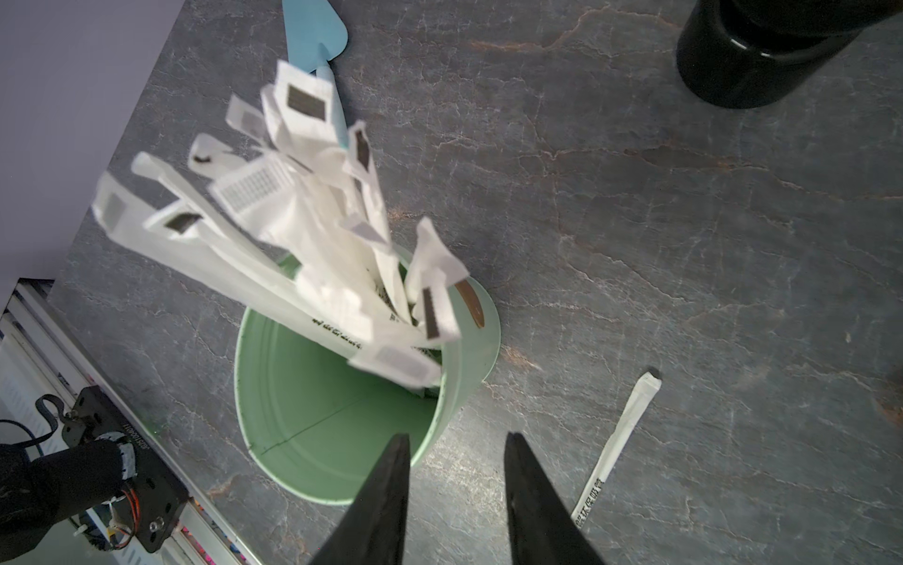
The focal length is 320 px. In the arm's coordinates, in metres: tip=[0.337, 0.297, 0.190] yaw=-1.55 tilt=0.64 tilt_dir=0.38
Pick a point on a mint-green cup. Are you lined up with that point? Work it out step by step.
Mint-green cup: pixel (321, 415)
Going straight down, the gripper lands at: (508, 368)
Offset right in the image: about -0.096 m
Offset up in the image: about -0.014 m
Image right, in the arm's axes = (cos(yaw), sin(yaw)) = (cos(-1.55), sin(-1.55)) = (0.021, -1.000)
Image up, in the arm's axes = (-sin(yaw), cos(yaw)) = (1.000, 0.021)
Move = offset right * image right + offset up * image up = -0.096 * (0.021, -1.000) + (-0.014) * (1.000, 0.021) = (-0.016, 0.096) m
New position = tip + move = (0.337, 0.297) + (-0.016, 0.096) = (0.321, 0.393) m
Length of the move = sqrt((-0.016)^2 + 0.096^2) = 0.097 m
Lined up (within 0.02 m)? 0.097 >= 0.02, so no
